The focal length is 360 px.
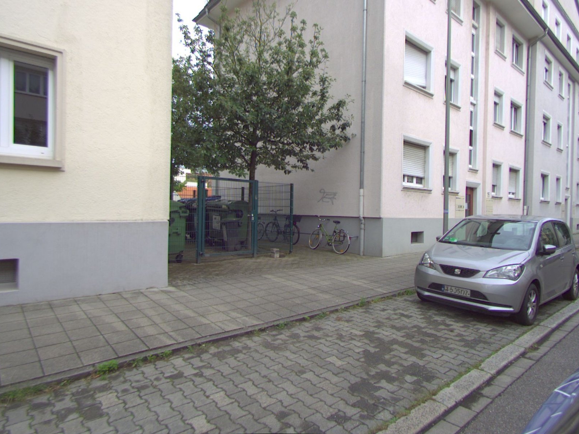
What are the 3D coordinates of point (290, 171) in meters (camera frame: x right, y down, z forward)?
(0.02, -1.57, 13.04)

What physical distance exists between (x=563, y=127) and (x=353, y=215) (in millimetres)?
19200

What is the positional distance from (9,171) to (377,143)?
8.60m

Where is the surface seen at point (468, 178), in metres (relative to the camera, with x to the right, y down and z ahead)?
(7.03, -1.45, 14.36)

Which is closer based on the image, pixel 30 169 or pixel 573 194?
pixel 30 169

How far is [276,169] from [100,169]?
29.0 ft

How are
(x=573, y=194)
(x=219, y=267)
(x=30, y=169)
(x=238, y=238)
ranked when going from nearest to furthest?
(x=30, y=169) → (x=219, y=267) → (x=238, y=238) → (x=573, y=194)

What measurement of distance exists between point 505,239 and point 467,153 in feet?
27.1

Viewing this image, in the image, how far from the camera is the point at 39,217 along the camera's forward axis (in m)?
4.71

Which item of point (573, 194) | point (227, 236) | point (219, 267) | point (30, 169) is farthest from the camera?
point (573, 194)

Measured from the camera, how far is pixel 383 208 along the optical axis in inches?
409

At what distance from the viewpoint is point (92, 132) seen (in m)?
5.14

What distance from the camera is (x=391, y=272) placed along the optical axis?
8113 mm

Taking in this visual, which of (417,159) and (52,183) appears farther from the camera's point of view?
(417,159)

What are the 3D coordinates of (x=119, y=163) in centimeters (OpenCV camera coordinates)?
(-259, -78, 537)

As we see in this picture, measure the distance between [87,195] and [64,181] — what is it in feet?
1.12

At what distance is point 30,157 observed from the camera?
479cm

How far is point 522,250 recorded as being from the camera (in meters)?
5.23

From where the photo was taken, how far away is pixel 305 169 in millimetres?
12497

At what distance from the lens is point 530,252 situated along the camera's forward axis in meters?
5.20

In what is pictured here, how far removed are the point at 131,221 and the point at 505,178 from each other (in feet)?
55.0

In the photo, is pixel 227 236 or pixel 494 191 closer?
pixel 227 236

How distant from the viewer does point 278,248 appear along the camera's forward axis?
11.1 metres
